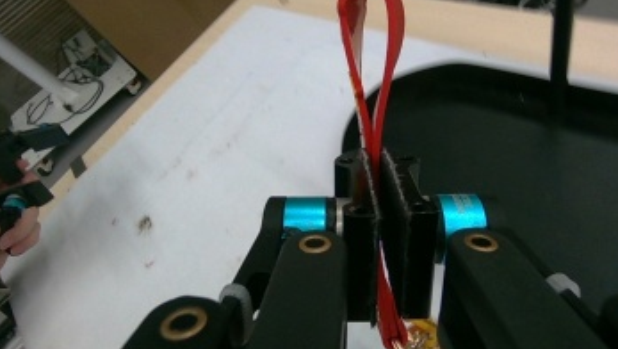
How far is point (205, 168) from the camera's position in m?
0.450

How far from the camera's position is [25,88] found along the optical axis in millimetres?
2349

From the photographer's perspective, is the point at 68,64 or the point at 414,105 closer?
the point at 414,105

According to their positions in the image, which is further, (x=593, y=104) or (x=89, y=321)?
(x=89, y=321)

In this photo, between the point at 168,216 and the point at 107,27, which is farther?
the point at 107,27

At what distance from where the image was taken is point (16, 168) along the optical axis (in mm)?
411

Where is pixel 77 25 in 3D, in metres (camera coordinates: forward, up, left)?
(2.304, 0.866, 1.341)

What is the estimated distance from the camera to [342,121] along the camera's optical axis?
1.293 ft

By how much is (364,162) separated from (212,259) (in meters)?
0.305

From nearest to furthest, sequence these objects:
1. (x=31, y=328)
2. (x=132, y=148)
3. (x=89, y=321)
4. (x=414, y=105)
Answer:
(x=414, y=105)
(x=89, y=321)
(x=31, y=328)
(x=132, y=148)

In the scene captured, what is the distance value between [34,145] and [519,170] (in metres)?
0.472

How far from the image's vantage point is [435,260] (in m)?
0.081

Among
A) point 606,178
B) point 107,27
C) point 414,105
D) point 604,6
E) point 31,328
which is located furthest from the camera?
point 107,27

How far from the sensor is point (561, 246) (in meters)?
0.250

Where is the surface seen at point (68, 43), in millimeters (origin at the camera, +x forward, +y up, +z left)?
(2191, 723, 1321)

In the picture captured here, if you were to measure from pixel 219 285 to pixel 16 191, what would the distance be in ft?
0.628

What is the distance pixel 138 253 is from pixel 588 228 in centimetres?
41.2

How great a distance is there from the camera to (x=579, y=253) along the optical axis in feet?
0.800

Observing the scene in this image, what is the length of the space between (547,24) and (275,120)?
296mm

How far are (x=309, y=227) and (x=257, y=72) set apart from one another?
452 mm

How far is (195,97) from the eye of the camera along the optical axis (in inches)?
21.29

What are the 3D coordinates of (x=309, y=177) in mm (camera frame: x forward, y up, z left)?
(376, -2, -1)

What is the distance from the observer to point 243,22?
596 mm
